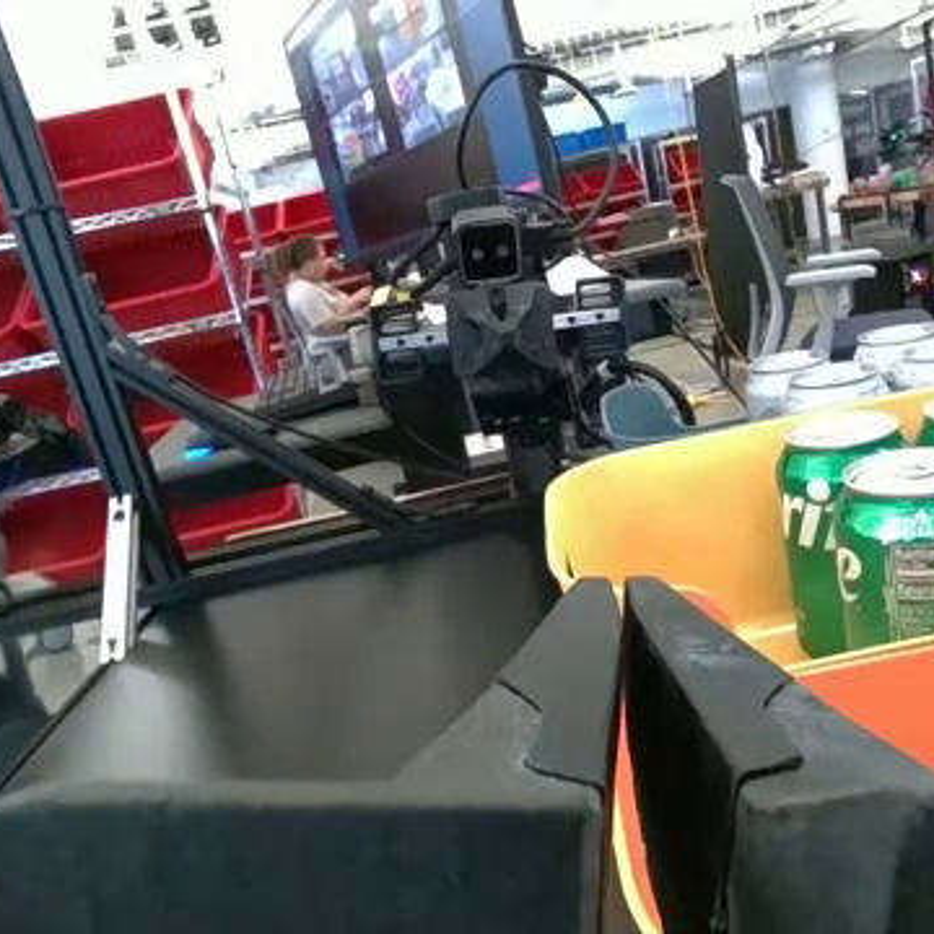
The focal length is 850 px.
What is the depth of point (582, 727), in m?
0.07
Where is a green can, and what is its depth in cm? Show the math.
Pixel: (836, 439)
Endpoints: (796, 609), (852, 410)
Size in pixels = sqrt((852 - 796)**2 + (609 - 410)**2) = 207 px
Real size ~ 10.2 cm
Distance = focal length * real size / size in pixels = 850 * 10.2 / 207 = 41.9 cm
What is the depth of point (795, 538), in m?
0.40
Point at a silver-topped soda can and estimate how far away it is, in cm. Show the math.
Pixel: (836, 385)
Endpoints: (786, 393), (878, 374)
Size in pixels = sqrt((878 - 786)**2 + (393 - 374)**2) = 94 px
Real size ~ 5.3 cm
Distance = focal length * real size / size in pixels = 850 * 5.3 / 94 = 47.9 cm
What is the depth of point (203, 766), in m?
0.48
